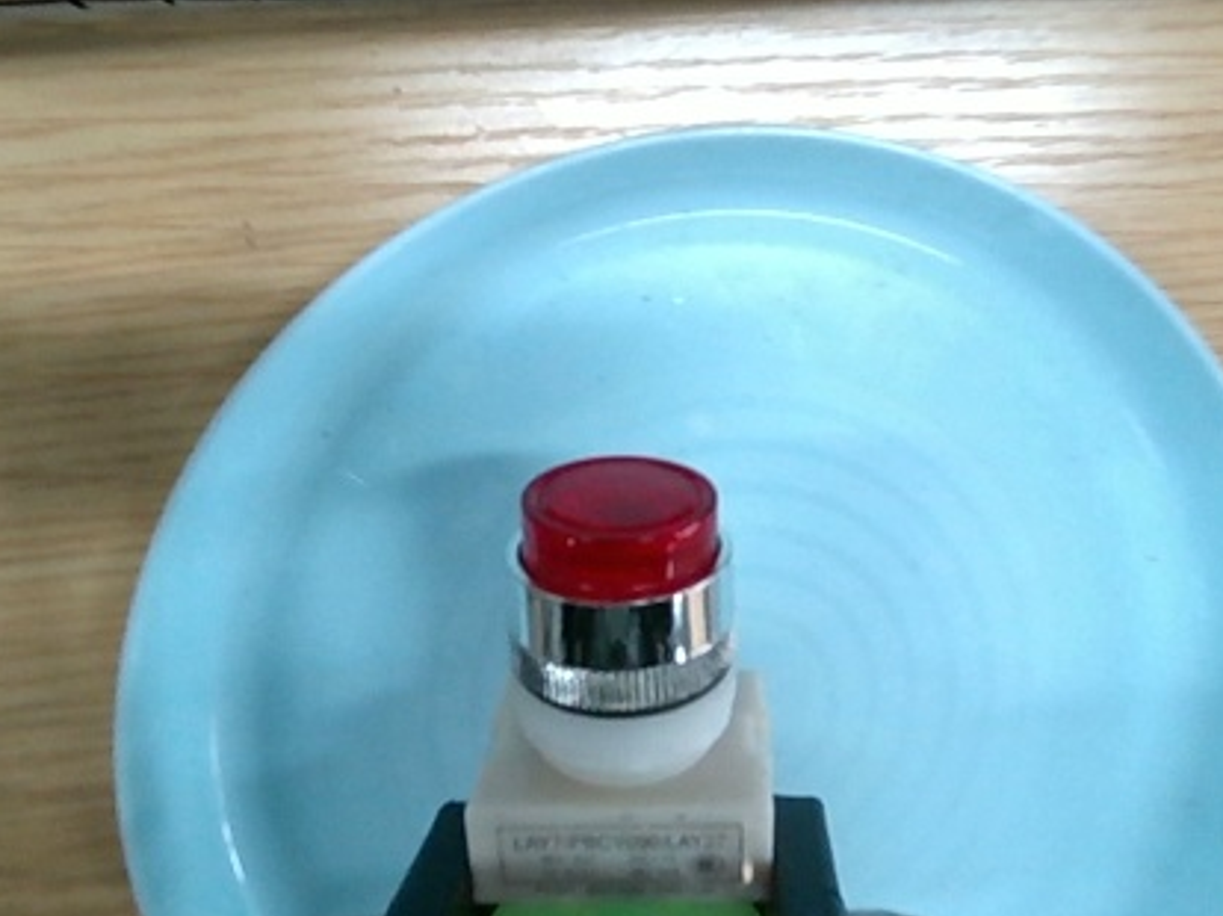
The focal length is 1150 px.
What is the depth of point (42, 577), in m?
0.19
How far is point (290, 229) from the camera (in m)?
0.19
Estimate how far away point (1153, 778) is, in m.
0.22
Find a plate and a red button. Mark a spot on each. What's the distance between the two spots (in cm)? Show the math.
Plate: at (1005, 515), depth ≈ 20.9 cm
Red button: at (618, 530), depth ≈ 12.7 cm
Gap across the image ≈ 6.5 cm
Depth gap = 20.9 - 12.7 = 8.2 cm
Straight-line distance = √(gap across the image² + depth gap²) = √(6.5² + 8.2²) = 10.5 cm
